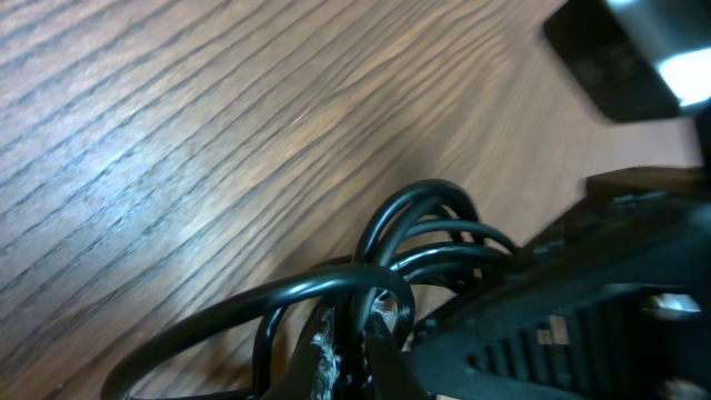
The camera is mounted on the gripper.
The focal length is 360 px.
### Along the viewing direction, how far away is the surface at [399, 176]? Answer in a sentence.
Along the camera's viewing axis, the surface at [399, 176] is 19.2 cm out.

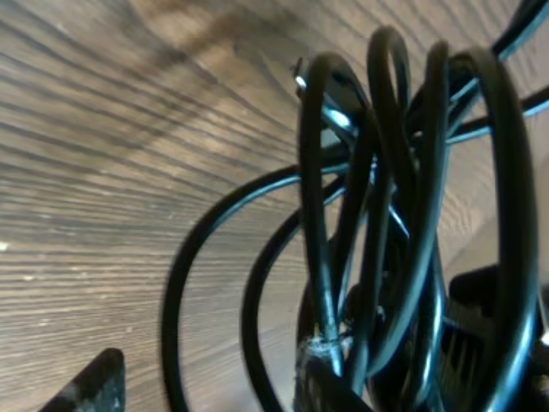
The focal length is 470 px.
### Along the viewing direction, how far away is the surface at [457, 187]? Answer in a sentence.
Along the camera's viewing axis, the surface at [457, 187] is 51.6 cm out.

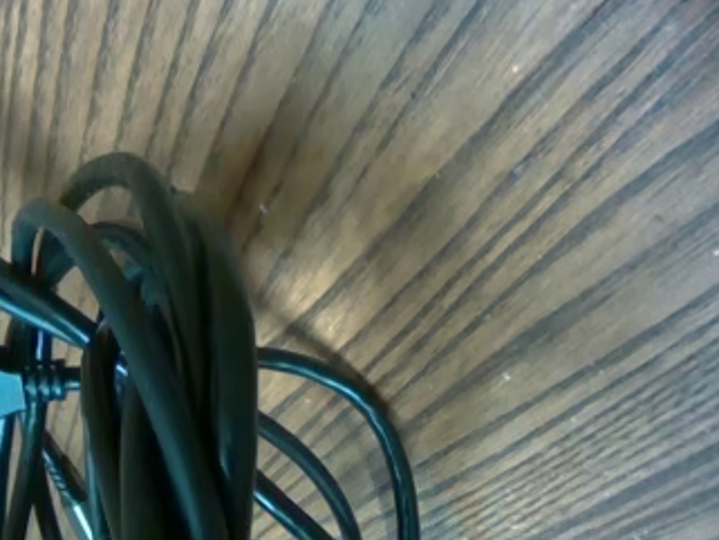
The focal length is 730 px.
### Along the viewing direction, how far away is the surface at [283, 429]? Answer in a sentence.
Along the camera's viewing axis, the surface at [283, 429] is 16.8 cm out.

